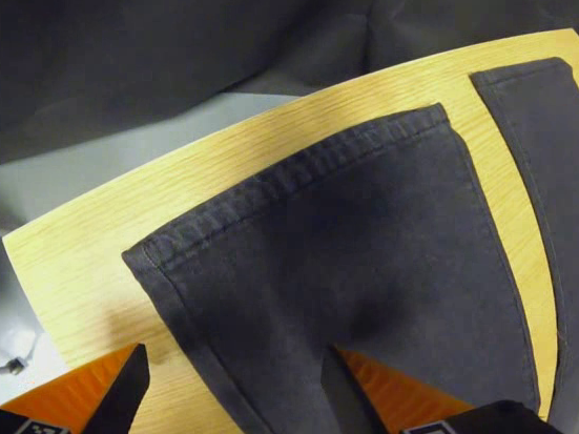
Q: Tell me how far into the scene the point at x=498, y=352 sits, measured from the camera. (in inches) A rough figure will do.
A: Somewhere near 8 inches.
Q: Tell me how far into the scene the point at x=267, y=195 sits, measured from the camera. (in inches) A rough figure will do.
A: Somewhere near 7 inches.
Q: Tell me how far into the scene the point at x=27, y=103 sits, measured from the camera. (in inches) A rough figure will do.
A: Somewhere near 20 inches.
